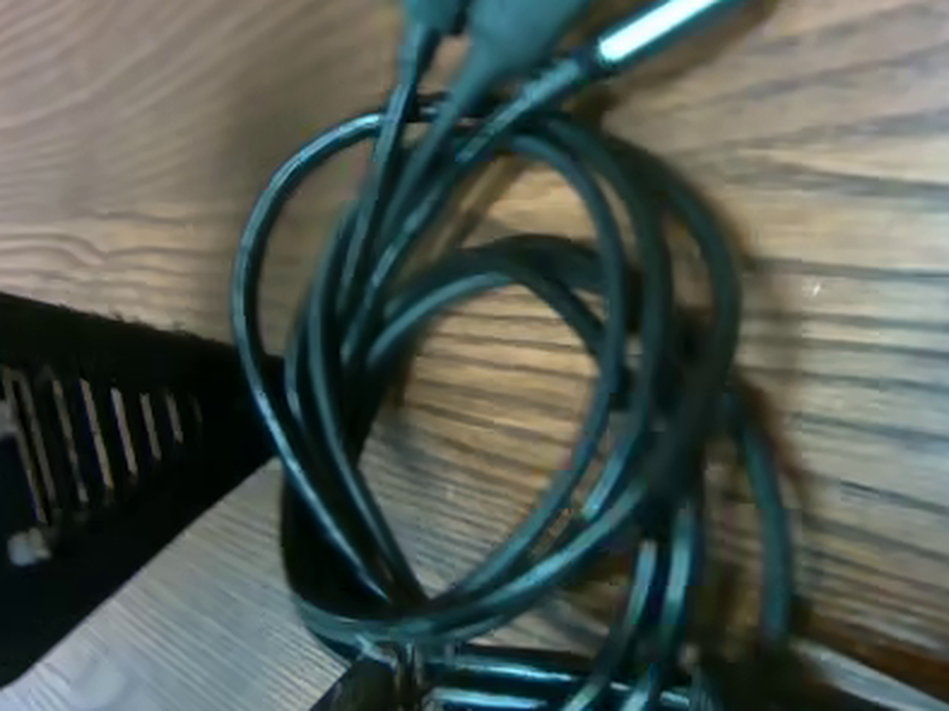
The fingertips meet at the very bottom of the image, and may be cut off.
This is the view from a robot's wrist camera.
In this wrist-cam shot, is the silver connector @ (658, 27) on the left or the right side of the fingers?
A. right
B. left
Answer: A.
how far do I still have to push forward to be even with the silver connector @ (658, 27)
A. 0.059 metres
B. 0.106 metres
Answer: A.
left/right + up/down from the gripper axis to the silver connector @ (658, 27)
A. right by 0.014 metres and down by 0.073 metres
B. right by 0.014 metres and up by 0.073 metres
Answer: B.
